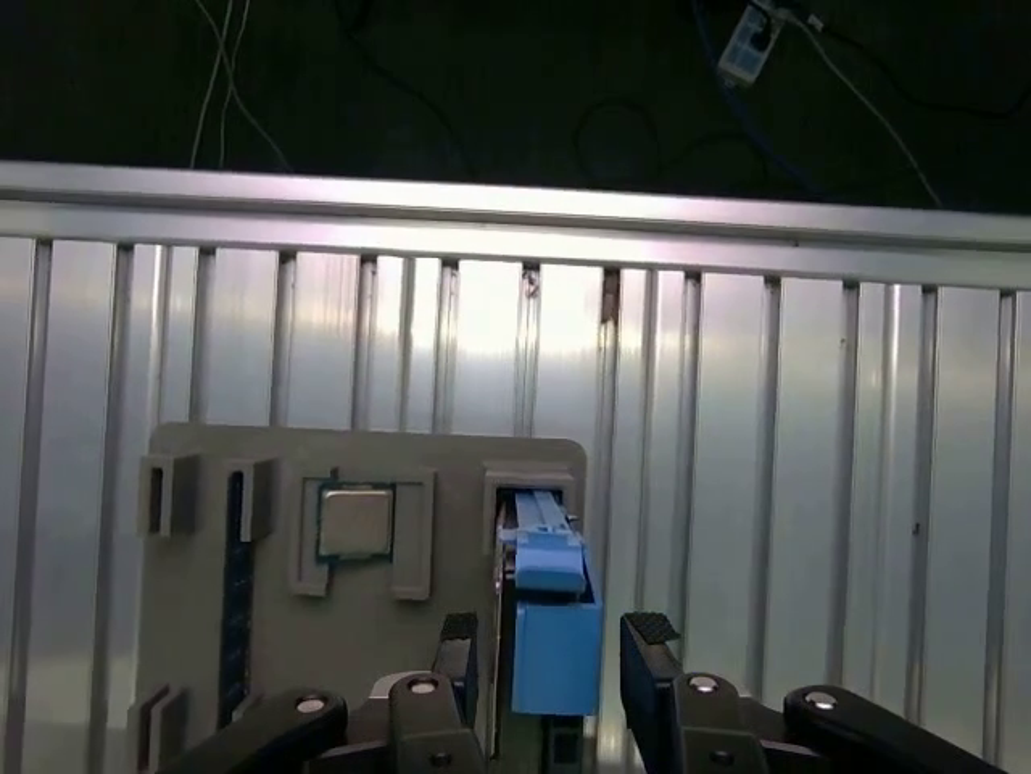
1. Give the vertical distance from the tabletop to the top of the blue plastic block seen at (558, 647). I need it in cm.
16.1 cm.
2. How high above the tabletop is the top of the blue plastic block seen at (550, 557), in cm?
16.1 cm.
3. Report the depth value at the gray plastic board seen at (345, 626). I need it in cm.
30.1 cm.
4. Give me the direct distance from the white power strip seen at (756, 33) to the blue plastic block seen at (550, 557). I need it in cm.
129.1 cm.
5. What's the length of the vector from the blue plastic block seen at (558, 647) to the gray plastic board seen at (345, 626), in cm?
18.0 cm.
